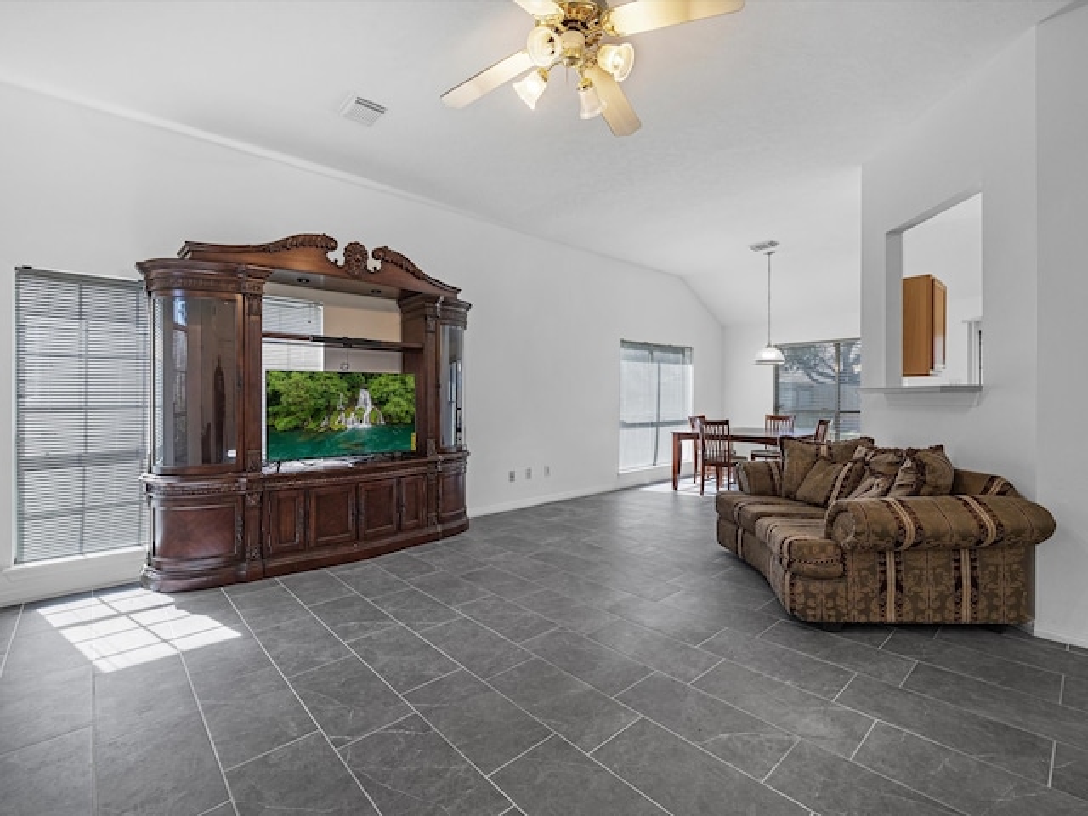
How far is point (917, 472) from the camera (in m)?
2.883
